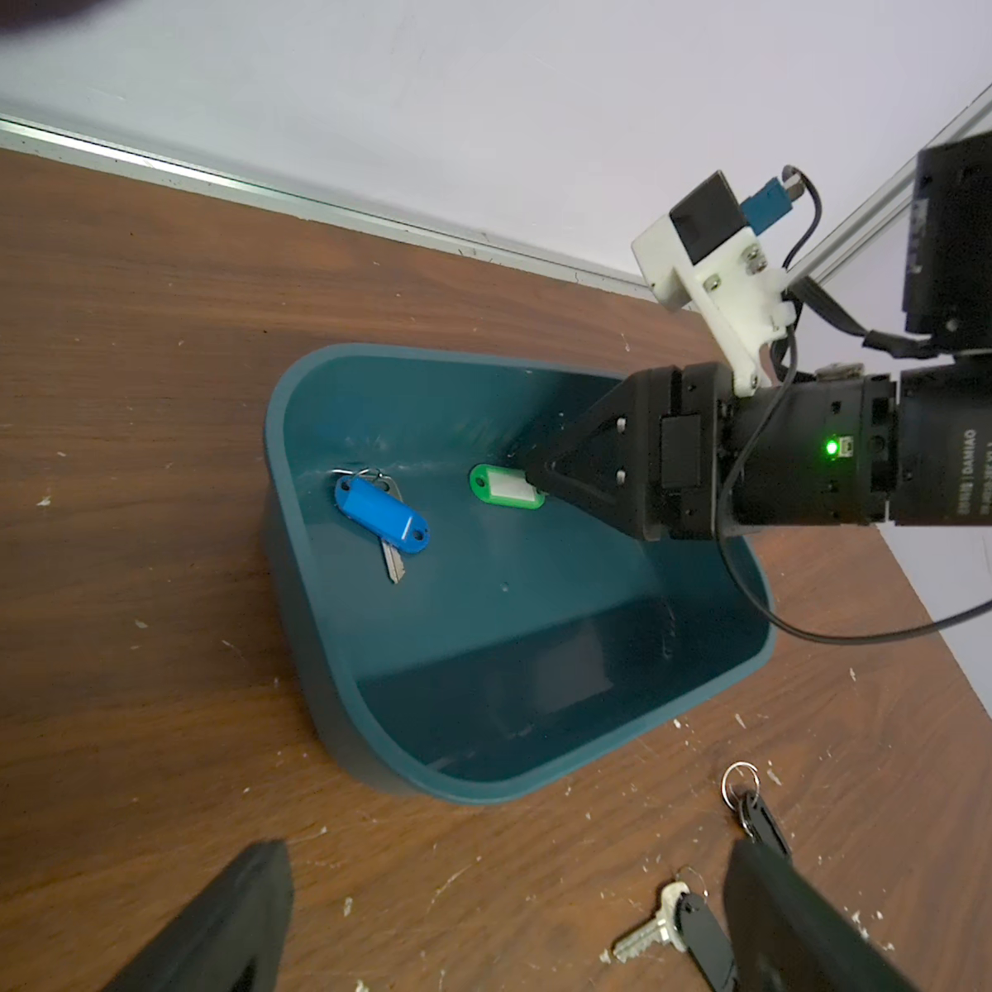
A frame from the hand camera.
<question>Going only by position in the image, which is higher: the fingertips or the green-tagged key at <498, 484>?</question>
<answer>In the image, the green-tagged key at <498, 484> appears higher than the fingertips.</answer>
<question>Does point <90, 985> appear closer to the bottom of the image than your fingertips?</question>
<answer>Yes.</answer>
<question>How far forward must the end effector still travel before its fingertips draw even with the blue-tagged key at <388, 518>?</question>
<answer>For the fingertips to be even with the blue-tagged key at <388, 518>, the arm must advance 17.4 cm.</answer>
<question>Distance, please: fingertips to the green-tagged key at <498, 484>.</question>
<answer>Measured from the fingertips, the green-tagged key at <498, 484> is 23.0 cm away.</answer>
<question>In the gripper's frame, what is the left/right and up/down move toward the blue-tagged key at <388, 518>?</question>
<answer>The in-plane displacement from the gripper axis to the blue-tagged key at <388, 518> amounts to 5.1 cm left and 2.4 cm down.</answer>
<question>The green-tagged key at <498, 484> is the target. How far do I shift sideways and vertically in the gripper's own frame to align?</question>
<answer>The in-plane displacement from the gripper axis to the green-tagged key at <498, 484> amounts to 0.1 cm right and 3.0 cm down.</answer>
